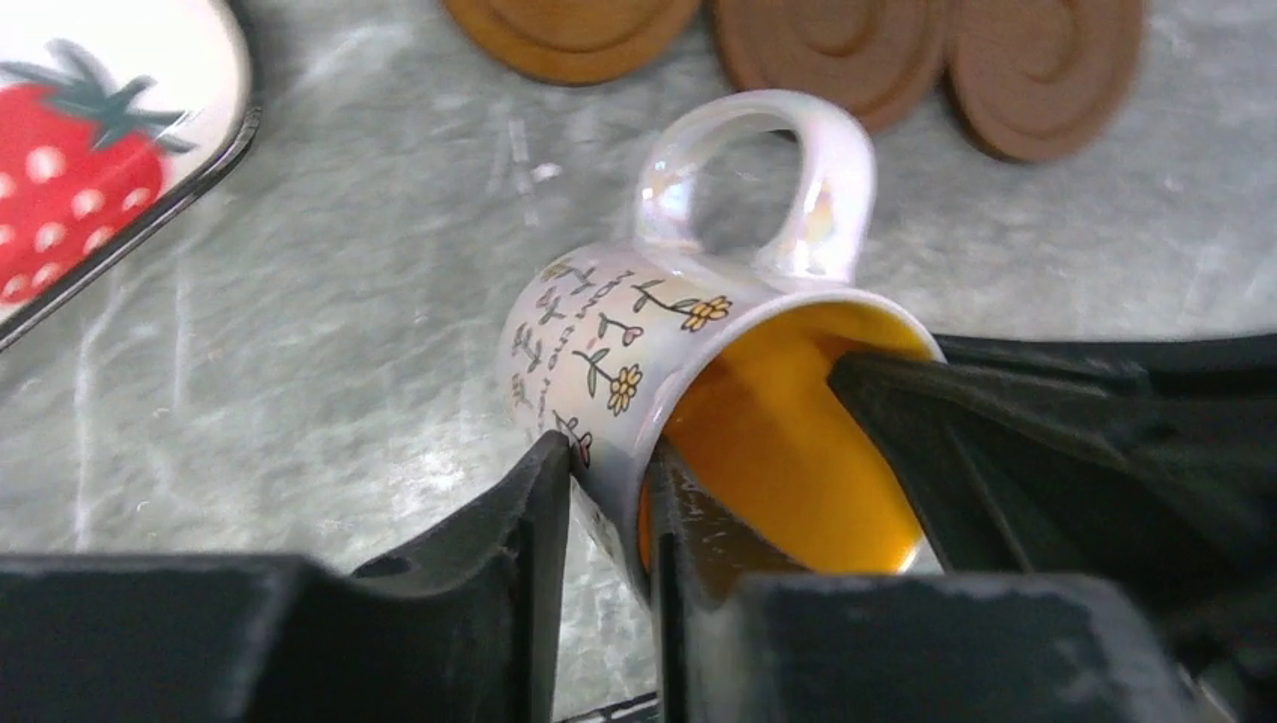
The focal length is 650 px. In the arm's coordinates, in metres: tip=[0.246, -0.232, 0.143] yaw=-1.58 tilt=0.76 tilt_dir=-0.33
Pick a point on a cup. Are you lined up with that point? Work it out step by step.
Cup: at (676, 342)
Spot straight below the gripper: (610, 441)
Error right in the picture ≈ 0.008 m
Error up in the picture ≈ 0.026 m
Picture right, in the arm's axes = (cos(yaw), sin(yaw)) = (cos(-1.58), sin(-1.58)) = (-0.009, -1.000)
Picture up, in the arm's axes = (-sin(yaw), cos(yaw)) = (1.000, -0.009)
Move = error right * picture right + error up * picture up = 0.008 * (-0.009, -1.000) + 0.026 * (1.000, -0.009) = (0.026, -0.008) m
New position = tip + move = (0.246, -0.232) + (0.026, -0.008) = (0.272, -0.240) m
Length of the move = sqrt(0.026^2 + (-0.008)^2) = 0.027 m
Lined up (within 0.02 m)? 0.027 >= 0.02, so no
